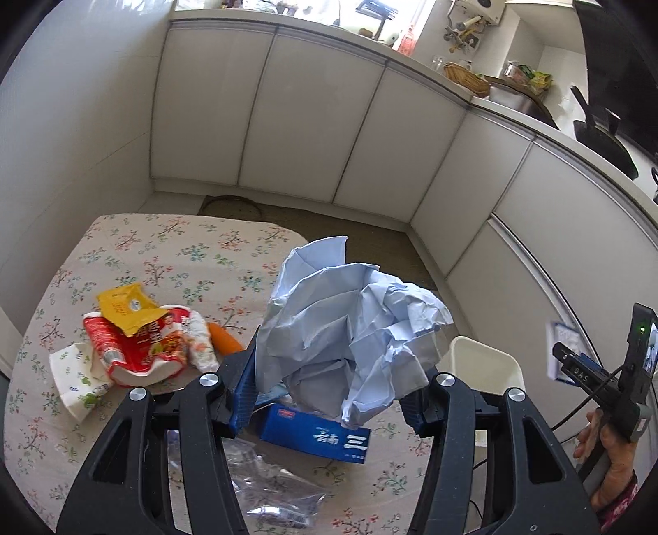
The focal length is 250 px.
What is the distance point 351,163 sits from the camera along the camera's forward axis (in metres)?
0.93

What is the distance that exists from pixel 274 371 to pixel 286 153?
91.7 cm

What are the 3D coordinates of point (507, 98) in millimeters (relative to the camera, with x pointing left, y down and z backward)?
(-644, -614, -582)

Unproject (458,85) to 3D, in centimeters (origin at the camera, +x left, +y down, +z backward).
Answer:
(-50.5, -71.8, -69.8)

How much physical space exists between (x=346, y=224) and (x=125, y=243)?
90.5 cm

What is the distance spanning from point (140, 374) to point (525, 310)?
2.676 ft

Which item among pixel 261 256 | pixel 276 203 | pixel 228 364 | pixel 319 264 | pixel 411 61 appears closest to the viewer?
pixel 228 364

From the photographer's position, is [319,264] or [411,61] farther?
[411,61]

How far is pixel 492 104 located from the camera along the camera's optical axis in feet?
2.09

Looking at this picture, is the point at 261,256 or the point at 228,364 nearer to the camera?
the point at 228,364

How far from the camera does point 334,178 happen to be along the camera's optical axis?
0.96 meters

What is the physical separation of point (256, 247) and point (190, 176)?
67.9 centimetres

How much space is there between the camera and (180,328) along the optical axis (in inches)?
9.61

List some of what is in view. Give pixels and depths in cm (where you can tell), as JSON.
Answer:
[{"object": "white trash bin", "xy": [485, 362], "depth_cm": 44.6}, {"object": "yellow packet", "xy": [123, 309], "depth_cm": 22.3}, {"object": "crushed clear plastic bottle", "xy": [272, 494]}, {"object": "red cup-noodle wrapper", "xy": [144, 350], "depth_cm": 21.3}, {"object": "bench", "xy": [173, 251], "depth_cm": 35.3}, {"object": "orange carrot", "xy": [224, 340], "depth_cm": 27.3}]

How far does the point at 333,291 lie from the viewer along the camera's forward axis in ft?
0.31

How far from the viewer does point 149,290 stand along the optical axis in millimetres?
291

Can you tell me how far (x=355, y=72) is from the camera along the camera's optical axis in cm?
67.4

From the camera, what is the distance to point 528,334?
0.52 meters
